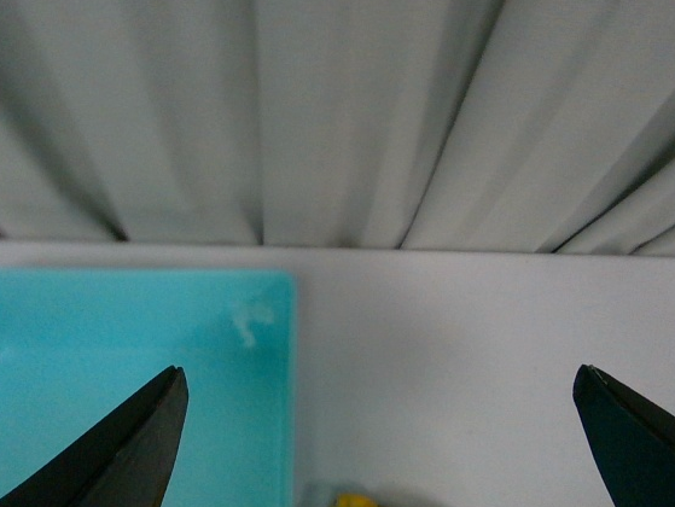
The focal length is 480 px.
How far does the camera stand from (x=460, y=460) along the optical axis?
352 millimetres

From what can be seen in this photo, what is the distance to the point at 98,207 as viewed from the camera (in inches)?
15.35

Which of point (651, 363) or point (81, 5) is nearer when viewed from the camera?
point (81, 5)

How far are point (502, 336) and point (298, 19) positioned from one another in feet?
1.004

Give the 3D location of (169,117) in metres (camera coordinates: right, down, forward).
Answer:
(-0.104, -0.084, 0.298)

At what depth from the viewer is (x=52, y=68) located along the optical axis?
0.877 feet

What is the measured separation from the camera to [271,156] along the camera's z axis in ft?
1.092

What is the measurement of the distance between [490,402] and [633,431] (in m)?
0.321

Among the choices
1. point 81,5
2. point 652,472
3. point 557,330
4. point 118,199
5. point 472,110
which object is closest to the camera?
point 652,472

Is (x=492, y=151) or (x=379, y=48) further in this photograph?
(x=492, y=151)

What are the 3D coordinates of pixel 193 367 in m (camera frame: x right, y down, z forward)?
(-0.111, 0.088, 0.368)

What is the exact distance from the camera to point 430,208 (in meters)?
0.397

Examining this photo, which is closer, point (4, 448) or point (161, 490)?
point (161, 490)

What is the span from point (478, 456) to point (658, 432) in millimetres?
308

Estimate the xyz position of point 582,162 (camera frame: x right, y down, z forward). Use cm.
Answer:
(17.7, -6.6, 35.1)

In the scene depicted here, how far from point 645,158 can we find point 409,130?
0.638 ft

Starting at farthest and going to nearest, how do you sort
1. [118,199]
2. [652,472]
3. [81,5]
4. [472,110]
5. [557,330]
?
[557,330], [118,199], [472,110], [81,5], [652,472]

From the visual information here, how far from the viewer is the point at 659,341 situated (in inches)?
17.06

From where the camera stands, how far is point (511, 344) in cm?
41.7

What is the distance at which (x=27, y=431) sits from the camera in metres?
0.332

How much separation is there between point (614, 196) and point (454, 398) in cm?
21.7

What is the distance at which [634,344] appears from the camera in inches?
16.90

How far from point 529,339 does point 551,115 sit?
200 mm
